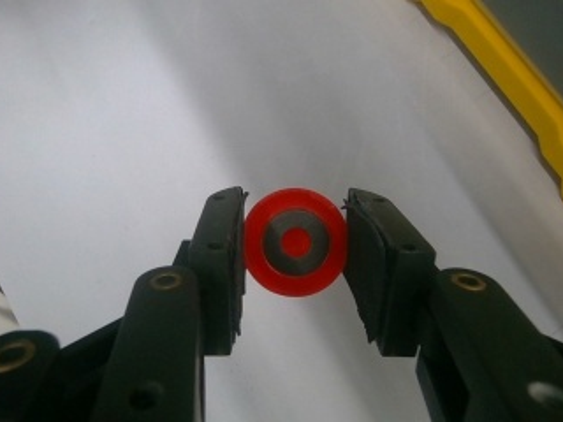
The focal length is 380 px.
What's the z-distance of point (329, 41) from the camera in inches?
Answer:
approximately 8.9 inches
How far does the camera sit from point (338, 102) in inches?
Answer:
approximately 8.6 inches
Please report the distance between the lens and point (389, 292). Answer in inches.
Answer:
approximately 3.1 inches
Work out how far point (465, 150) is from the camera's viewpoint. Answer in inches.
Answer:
approximately 8.4 inches
